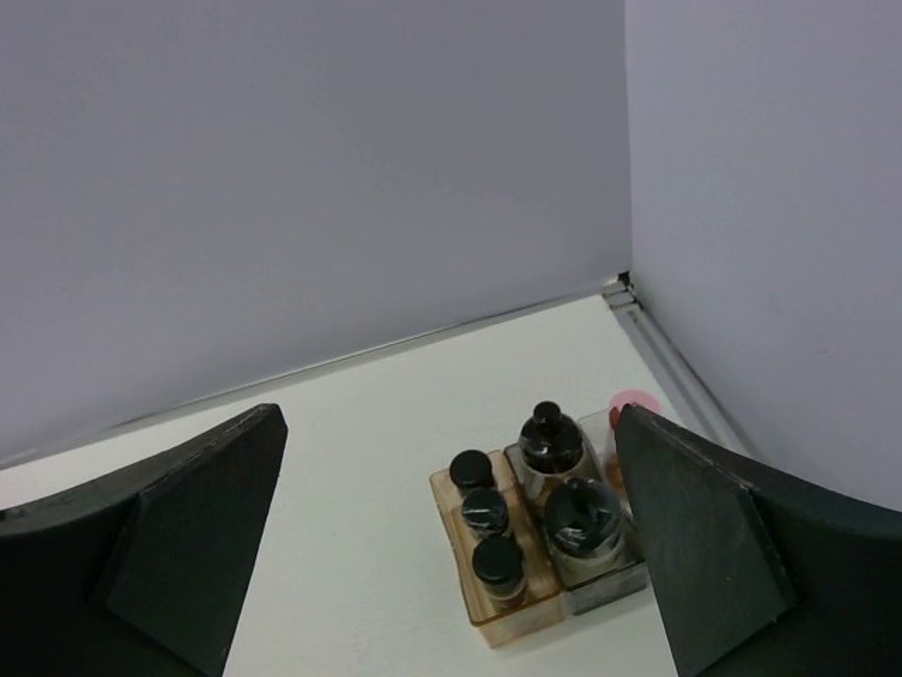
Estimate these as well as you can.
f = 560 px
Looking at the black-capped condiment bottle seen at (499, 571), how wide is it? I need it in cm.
The black-capped condiment bottle seen at (499, 571) is approximately 3.8 cm in width.
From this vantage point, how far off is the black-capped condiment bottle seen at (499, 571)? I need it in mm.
The black-capped condiment bottle seen at (499, 571) is at a depth of 437 mm.
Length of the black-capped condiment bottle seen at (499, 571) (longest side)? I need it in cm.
At full length, the black-capped condiment bottle seen at (499, 571) measures close to 6.2 cm.
